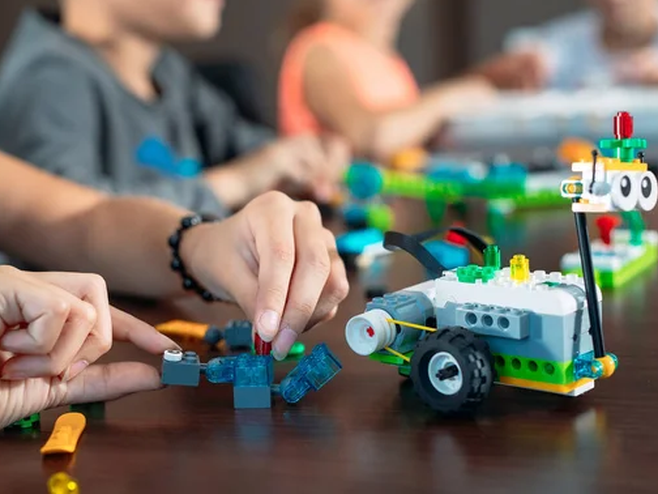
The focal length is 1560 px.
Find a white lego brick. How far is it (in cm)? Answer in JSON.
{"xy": [512, 292], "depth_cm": 60.2}
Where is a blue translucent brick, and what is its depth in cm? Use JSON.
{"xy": [310, 374], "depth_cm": 62.8}
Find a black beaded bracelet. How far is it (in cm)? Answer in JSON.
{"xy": [179, 262], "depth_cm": 80.3}
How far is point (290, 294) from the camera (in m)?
0.672
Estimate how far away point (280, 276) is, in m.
0.670
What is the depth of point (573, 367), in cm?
60.4
